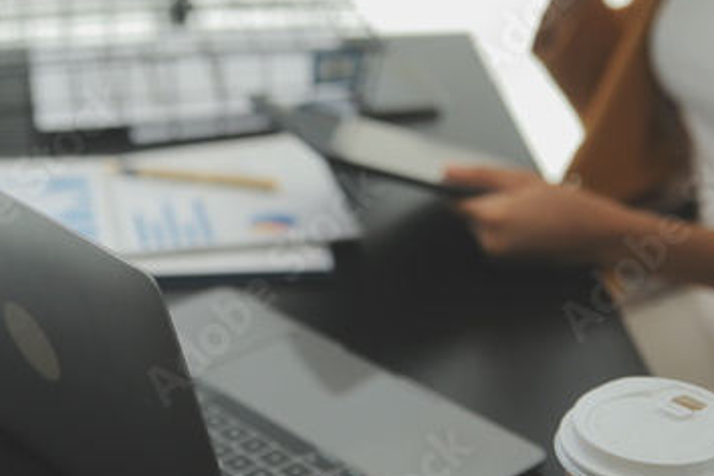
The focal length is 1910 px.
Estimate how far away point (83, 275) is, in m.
0.844
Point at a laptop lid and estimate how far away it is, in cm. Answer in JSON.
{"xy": [55, 347], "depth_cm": 90.2}
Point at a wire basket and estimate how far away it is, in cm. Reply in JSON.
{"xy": [152, 57], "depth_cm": 132.3}
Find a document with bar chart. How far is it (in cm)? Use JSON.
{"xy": [190, 202], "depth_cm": 121.2}
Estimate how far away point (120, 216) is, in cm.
119.3
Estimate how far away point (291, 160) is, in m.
1.276
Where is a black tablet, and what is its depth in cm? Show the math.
Pixel: (380, 146)
Edge pixels: (261, 109), (511, 166)
Size in pixels = √((511 − 261)² + (166 − 109)²) = 256 px
Actual size ≈ 16.4 cm
Depth = focal length × actual size / size in pixels = 1910 × 16.4 / 256 = 122.4 cm
